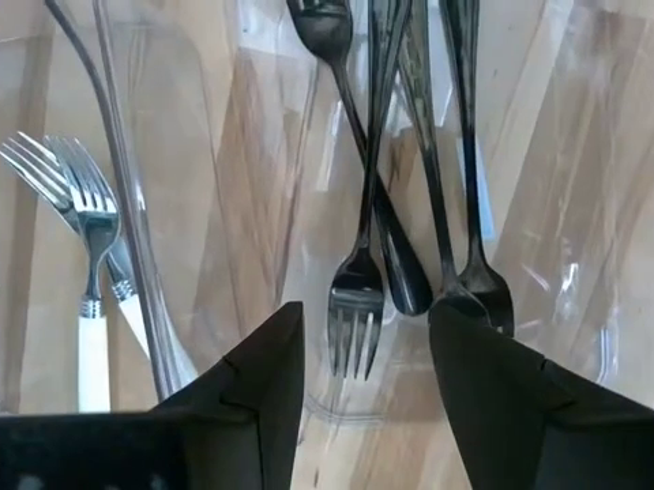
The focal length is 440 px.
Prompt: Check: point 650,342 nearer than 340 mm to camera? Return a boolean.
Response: True

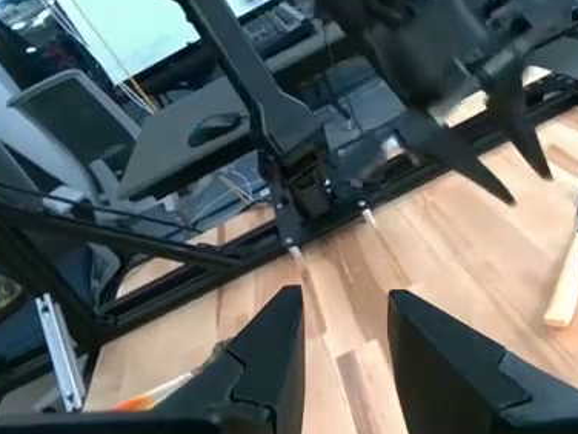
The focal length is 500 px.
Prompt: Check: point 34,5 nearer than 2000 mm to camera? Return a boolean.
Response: False

